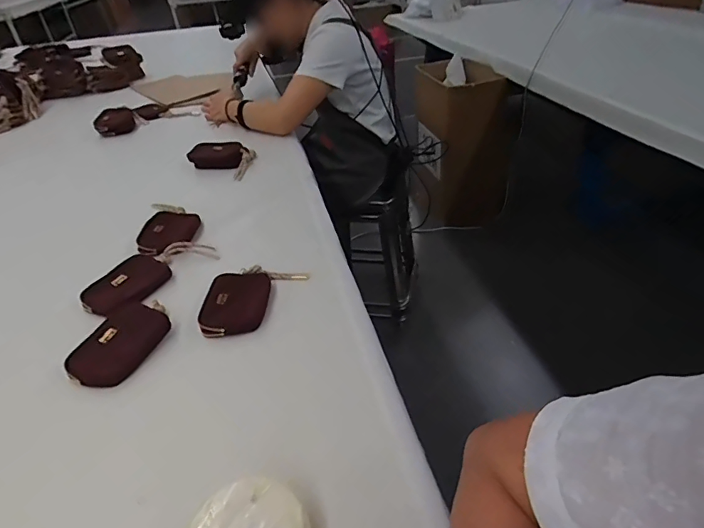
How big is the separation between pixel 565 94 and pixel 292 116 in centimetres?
103.5

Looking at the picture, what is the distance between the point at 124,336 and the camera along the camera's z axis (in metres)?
0.60

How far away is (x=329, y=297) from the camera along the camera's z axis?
0.65 meters

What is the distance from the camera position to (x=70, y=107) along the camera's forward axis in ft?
5.02

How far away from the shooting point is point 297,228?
767 millimetres

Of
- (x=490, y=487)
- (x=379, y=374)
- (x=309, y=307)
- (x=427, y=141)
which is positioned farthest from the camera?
(x=427, y=141)

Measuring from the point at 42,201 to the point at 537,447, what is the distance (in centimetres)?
111.9

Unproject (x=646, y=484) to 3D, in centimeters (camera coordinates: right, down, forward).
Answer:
(14.0, 10.4, 20.5)

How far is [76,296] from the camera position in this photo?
2.184ft

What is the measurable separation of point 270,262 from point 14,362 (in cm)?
33.0

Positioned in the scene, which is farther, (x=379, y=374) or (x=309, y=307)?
(x=309, y=307)

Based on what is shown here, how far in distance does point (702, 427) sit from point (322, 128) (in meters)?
1.31

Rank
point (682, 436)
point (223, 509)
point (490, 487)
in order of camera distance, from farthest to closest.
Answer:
point (223, 509) > point (490, 487) > point (682, 436)

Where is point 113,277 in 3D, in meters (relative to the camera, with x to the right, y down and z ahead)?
(-0.355, 0.021, 0.705)

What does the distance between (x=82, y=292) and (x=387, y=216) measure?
1.02 metres

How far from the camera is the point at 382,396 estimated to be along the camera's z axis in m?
0.51

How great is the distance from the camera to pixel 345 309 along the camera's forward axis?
2.063 ft

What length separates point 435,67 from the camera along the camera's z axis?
214.4 centimetres

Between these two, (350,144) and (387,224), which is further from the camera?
(387,224)

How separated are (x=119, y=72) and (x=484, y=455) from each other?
72.75 inches

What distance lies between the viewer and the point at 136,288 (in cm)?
68.2

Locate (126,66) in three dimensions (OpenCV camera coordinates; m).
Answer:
(-0.815, -0.718, 1.710)
